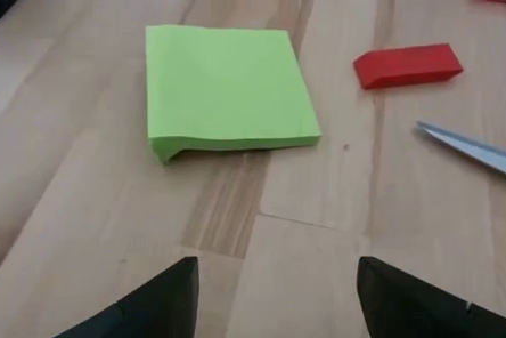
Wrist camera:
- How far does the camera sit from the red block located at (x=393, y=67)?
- 18.3 centimetres, roughly.
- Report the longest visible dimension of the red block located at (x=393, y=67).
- Roughly 5.0 centimetres at its longest.
